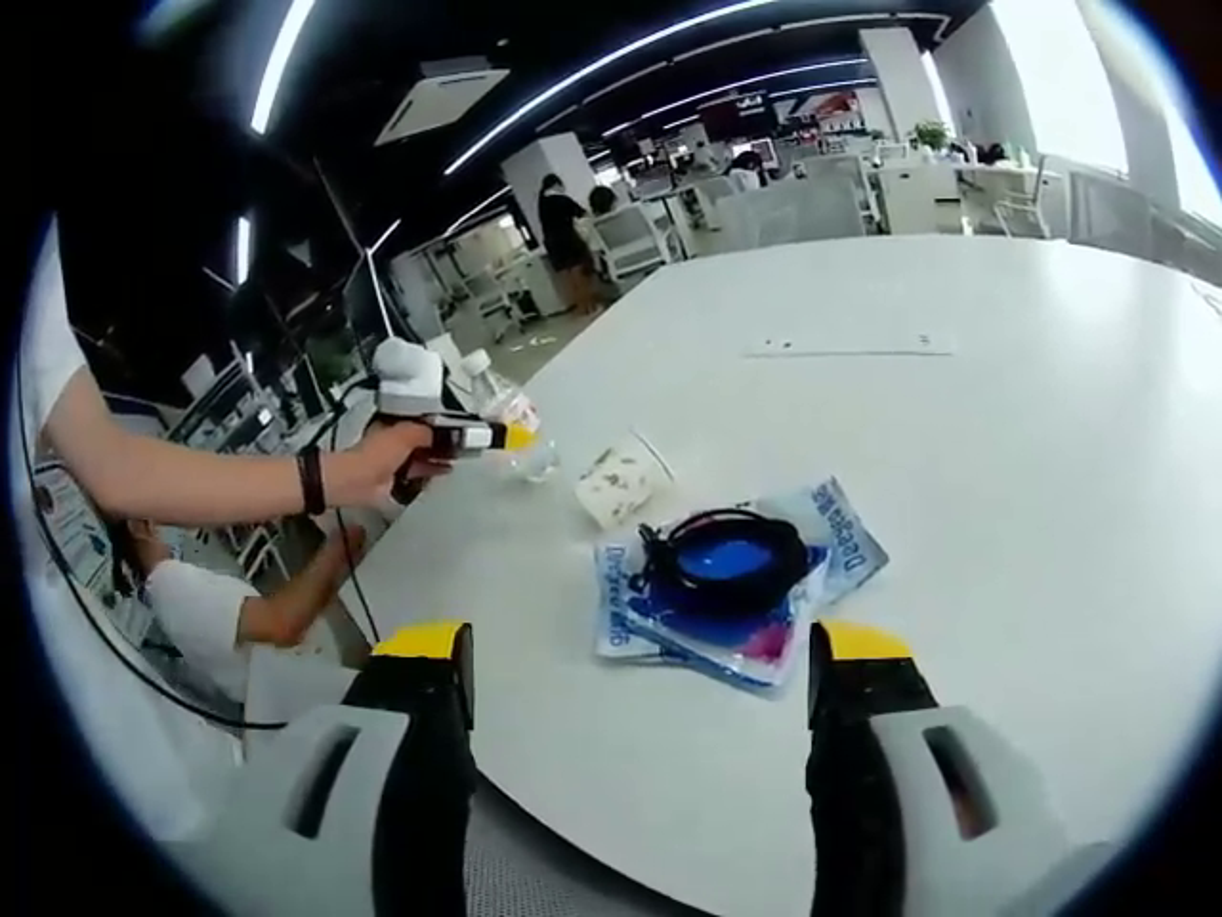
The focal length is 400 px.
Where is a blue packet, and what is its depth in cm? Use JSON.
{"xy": [829, 524], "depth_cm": 27.7}
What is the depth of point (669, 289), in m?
0.966
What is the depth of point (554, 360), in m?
0.859
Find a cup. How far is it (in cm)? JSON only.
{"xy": [623, 482], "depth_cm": 36.3}
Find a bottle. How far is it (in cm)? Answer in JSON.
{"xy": [516, 415], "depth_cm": 45.0}
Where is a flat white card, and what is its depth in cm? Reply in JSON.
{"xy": [848, 344], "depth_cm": 47.5}
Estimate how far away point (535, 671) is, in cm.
28.6
